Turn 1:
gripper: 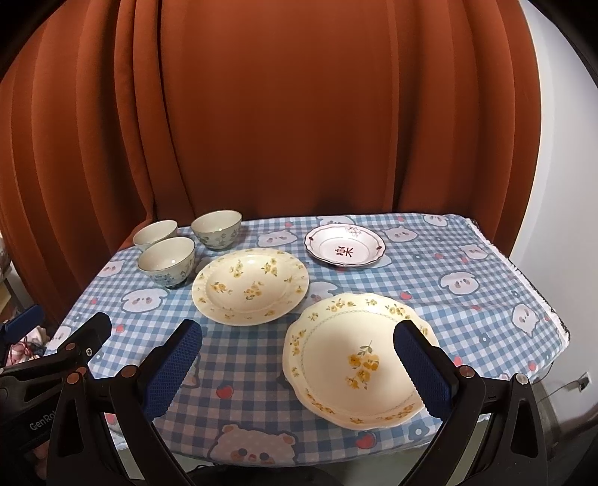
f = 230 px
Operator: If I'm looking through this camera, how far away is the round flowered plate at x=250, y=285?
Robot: about 0.419m
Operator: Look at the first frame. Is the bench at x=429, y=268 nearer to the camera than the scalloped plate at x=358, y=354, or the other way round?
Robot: the scalloped plate
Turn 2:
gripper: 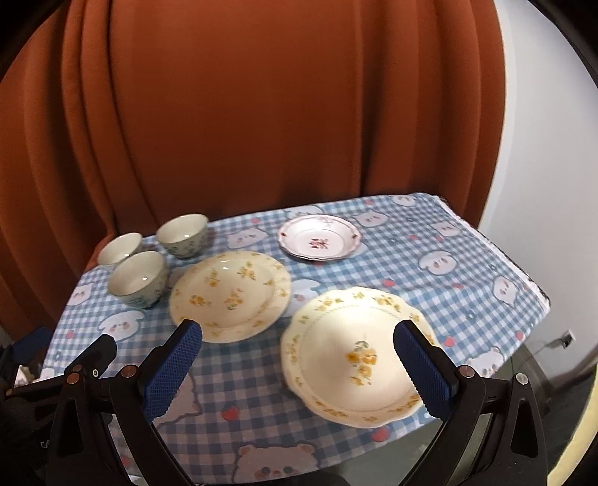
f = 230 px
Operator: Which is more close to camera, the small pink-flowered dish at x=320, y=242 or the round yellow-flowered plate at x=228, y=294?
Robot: the round yellow-flowered plate
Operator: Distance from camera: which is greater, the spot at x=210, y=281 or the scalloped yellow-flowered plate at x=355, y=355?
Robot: the spot at x=210, y=281
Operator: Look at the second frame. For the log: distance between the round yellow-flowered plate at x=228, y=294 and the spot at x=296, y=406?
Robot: about 0.223m
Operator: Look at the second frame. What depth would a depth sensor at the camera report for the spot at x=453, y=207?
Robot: about 0.665m
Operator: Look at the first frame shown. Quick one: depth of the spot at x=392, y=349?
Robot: about 0.297m
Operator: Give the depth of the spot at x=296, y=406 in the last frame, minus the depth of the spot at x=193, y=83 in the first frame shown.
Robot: -0.171m
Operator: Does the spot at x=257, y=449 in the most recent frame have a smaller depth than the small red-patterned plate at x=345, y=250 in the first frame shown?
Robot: yes
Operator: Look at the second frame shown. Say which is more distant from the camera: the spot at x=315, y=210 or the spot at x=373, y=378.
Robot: the spot at x=315, y=210
